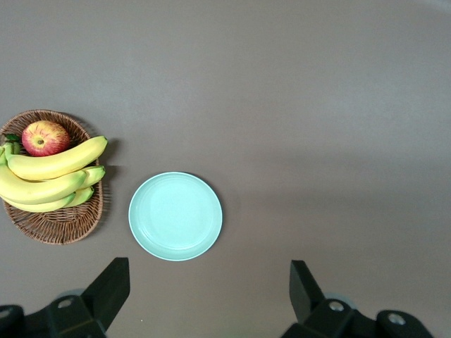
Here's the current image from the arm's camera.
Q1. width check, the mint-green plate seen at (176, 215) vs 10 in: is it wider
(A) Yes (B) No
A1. B

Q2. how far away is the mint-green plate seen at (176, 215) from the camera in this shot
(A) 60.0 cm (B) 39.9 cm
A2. A

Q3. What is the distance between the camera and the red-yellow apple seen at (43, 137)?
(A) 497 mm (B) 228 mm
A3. A

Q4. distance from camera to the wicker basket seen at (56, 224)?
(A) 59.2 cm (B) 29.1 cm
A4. A

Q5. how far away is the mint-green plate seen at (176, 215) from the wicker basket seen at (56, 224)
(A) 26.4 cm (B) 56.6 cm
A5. A

